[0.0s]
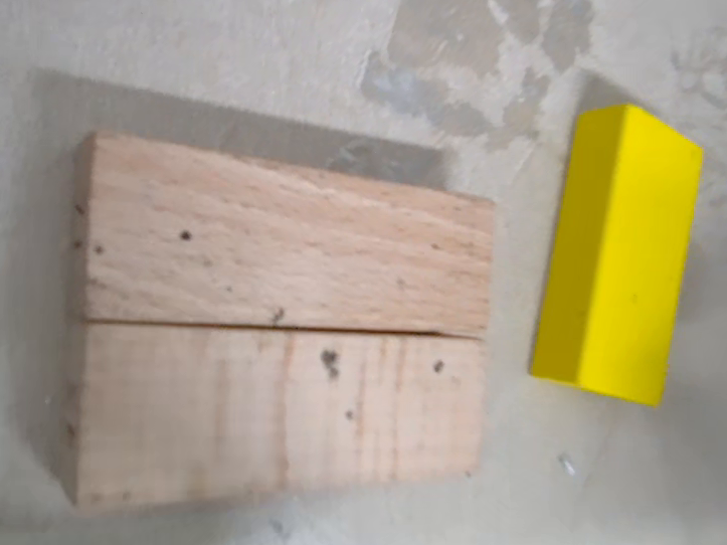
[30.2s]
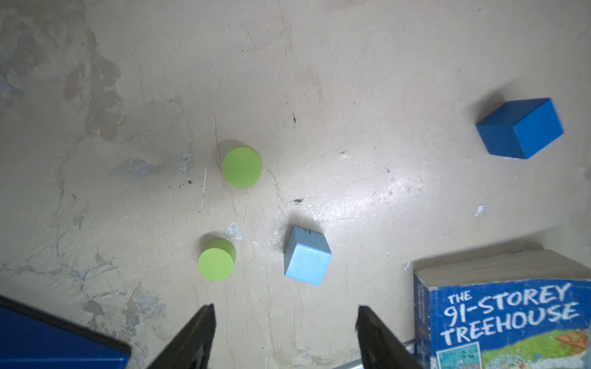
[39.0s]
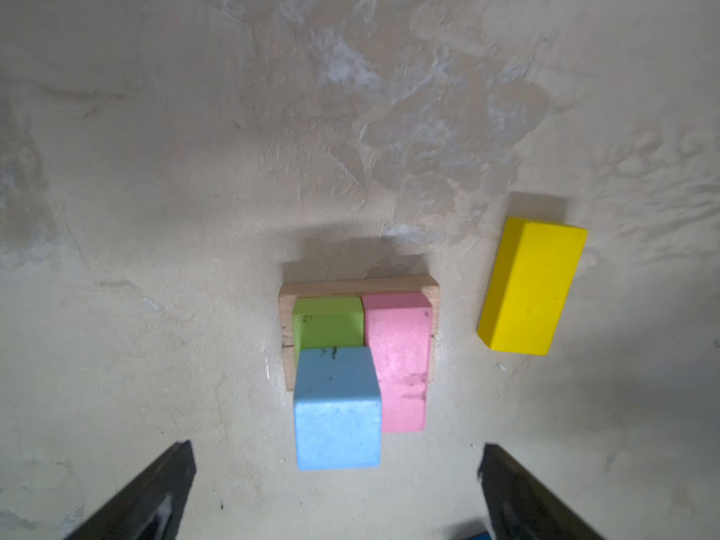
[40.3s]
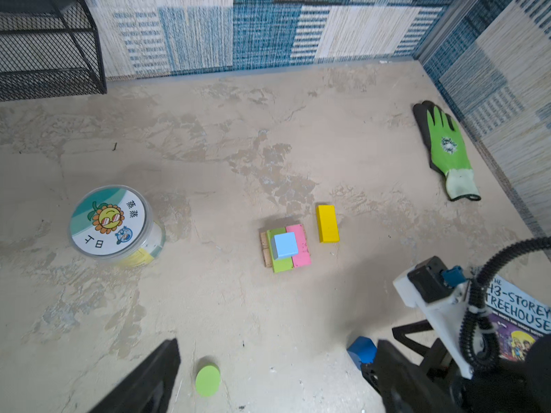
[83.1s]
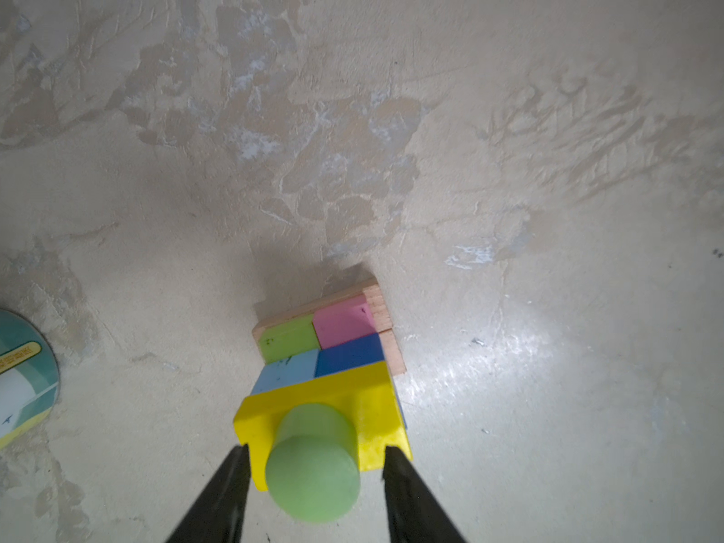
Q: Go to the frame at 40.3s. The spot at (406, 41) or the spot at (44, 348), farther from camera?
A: the spot at (406, 41)
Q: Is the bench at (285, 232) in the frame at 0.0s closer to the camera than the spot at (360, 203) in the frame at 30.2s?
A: yep
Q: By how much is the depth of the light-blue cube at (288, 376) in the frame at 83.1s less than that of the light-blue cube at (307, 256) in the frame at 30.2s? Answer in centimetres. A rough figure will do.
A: 4 centimeters
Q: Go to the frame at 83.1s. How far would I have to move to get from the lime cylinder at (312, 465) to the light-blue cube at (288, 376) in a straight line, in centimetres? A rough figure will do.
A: about 4 centimeters
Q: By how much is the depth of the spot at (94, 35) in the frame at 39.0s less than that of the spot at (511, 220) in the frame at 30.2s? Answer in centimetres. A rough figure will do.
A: 10 centimeters
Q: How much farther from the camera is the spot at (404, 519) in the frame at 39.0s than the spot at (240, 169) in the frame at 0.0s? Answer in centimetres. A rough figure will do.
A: 10 centimeters
